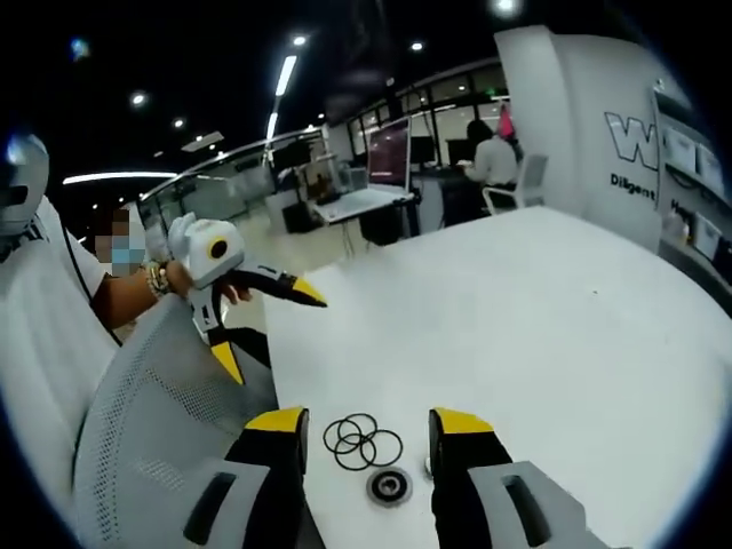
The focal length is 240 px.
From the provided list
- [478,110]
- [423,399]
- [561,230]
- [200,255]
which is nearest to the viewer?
[200,255]

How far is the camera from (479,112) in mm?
2496

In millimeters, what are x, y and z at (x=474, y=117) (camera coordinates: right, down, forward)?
(1524, -2520, 2618)

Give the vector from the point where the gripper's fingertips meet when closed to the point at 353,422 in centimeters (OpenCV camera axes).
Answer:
(-2.2, 8.9, 12.1)

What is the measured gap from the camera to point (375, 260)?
1.935 feet

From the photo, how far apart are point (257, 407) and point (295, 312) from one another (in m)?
0.213

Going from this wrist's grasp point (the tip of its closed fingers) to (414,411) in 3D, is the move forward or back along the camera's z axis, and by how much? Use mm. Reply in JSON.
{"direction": "forward", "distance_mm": 122}

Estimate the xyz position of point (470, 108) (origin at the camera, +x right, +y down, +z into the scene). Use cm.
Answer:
(148.5, -267.4, 257.6)

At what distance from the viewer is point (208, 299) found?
236mm

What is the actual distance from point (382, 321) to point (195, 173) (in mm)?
5768

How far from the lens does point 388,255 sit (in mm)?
599

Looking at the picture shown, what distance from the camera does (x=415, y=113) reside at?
3.428 meters

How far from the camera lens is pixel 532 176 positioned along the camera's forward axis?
1.531 m

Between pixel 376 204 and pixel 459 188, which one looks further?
pixel 459 188

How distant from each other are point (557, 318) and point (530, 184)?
1853 millimetres

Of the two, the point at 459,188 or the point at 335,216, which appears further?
the point at 459,188

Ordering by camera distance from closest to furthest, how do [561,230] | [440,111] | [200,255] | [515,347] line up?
[200,255]
[515,347]
[561,230]
[440,111]

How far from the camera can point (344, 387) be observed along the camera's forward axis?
11.46 inches

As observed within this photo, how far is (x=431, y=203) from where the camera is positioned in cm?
198.0

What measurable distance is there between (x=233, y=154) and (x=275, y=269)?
5.450m

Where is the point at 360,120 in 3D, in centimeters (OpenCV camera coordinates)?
(-18.4, -363.1, 426.6)

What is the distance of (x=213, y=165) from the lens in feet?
12.887

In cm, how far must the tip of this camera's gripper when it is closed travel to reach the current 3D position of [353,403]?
16.4

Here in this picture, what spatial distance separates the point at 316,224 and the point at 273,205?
2.483 feet

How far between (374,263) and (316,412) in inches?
15.06

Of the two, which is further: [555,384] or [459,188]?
[459,188]

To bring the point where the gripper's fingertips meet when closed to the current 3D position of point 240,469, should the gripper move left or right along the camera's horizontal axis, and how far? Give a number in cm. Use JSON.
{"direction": "left", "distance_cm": 4.4}
